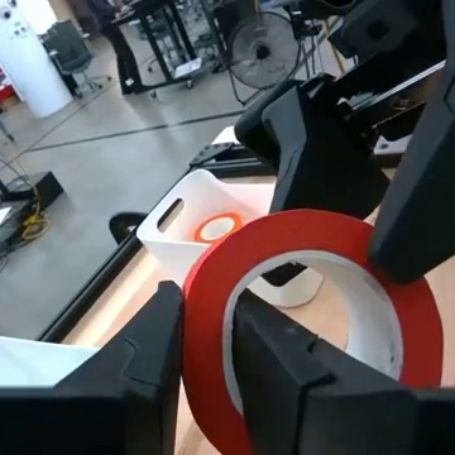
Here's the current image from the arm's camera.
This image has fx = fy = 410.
### Give the straight-line distance between the red-orange roll at (205, 331) and the tool tip. Answer in cm.
Approximately 1.5 cm.

